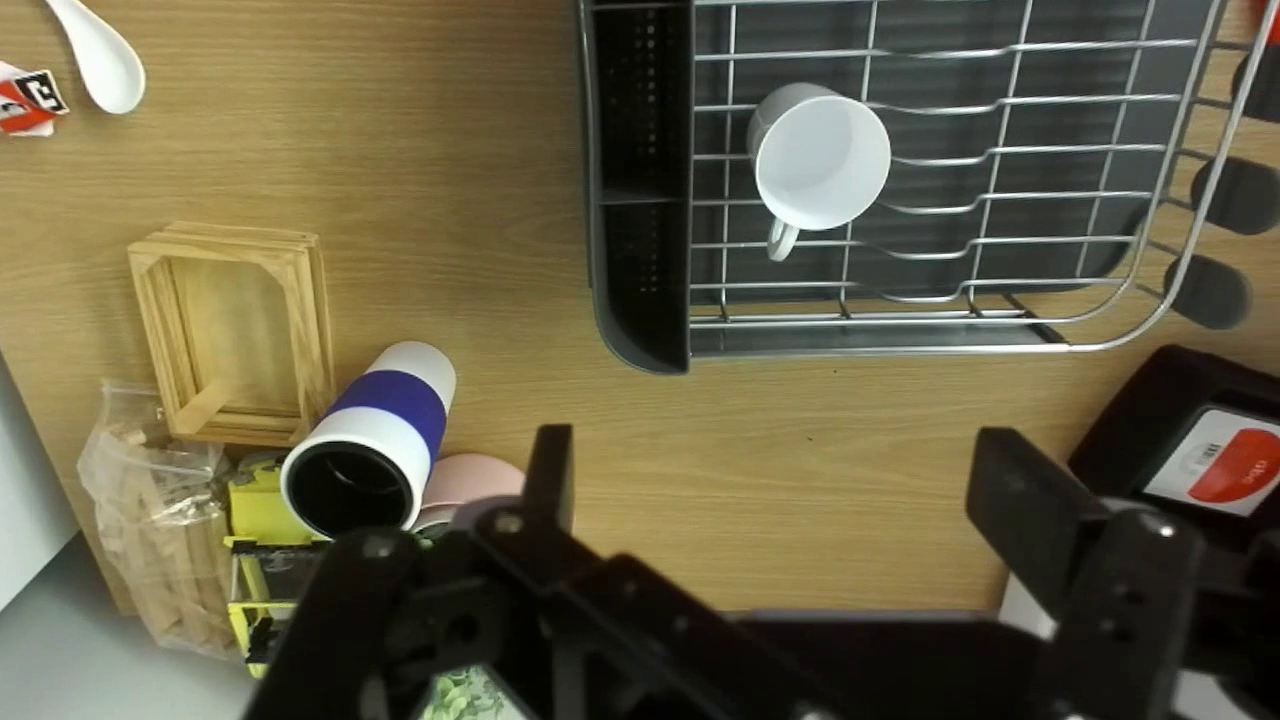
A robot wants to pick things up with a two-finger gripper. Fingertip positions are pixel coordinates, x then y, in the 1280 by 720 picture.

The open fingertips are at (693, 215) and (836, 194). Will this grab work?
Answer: No

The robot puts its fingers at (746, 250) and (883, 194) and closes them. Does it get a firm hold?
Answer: Yes

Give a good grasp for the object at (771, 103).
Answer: [[731, 161], [881, 101]]

